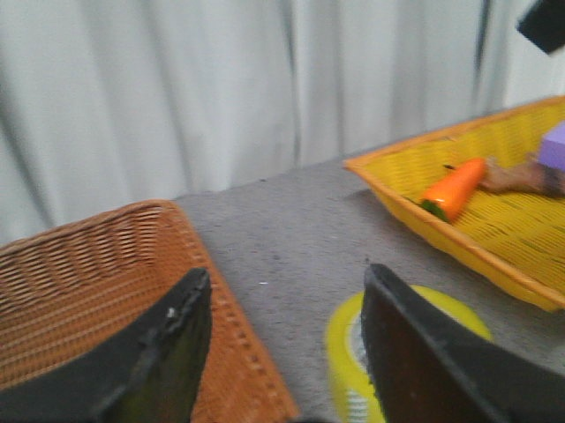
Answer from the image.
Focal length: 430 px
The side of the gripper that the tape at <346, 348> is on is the right.
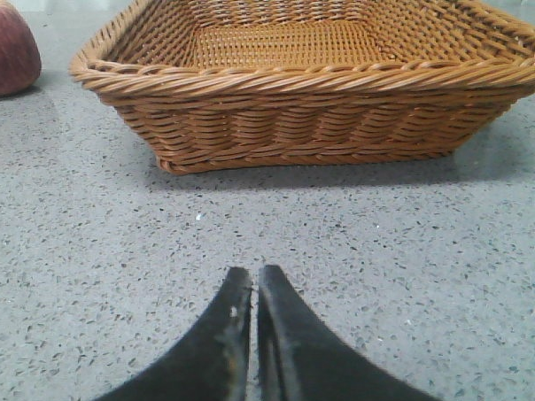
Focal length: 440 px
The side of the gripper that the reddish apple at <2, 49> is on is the left.
